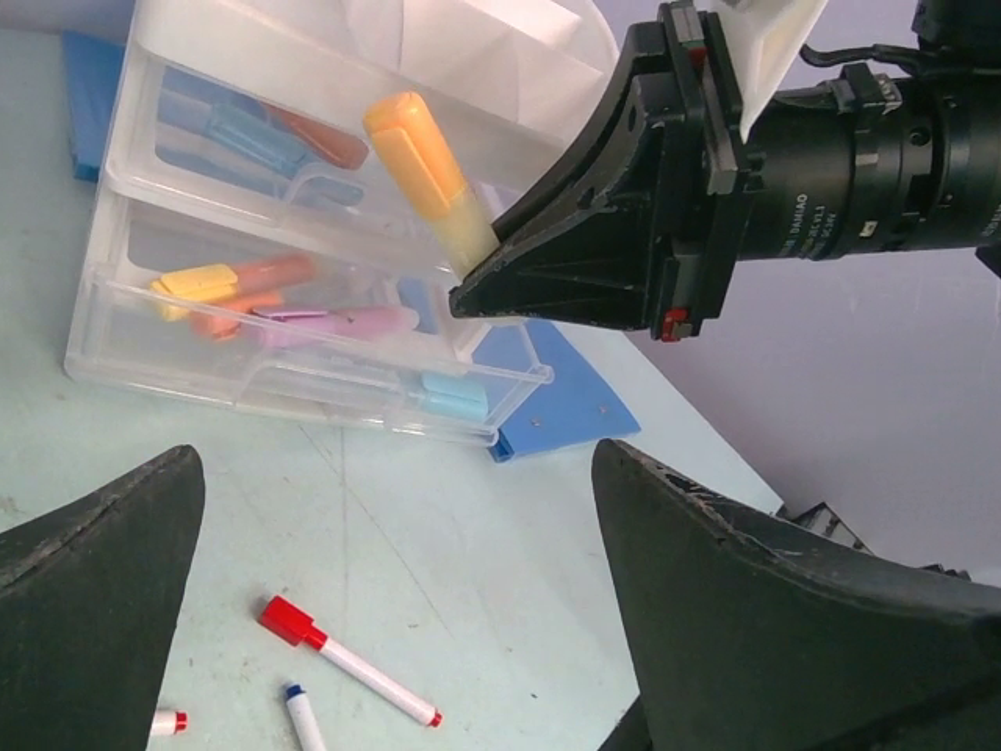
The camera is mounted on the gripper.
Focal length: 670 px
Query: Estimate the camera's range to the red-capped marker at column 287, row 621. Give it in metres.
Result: 0.331 metres.
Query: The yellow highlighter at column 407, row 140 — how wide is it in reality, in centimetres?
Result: 2.1 centimetres.
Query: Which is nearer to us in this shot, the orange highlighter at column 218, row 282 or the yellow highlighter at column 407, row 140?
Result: The yellow highlighter.
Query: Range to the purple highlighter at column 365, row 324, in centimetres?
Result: 36.8 centimetres.
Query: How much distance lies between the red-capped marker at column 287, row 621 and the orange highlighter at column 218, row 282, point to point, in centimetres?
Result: 17.3 centimetres.
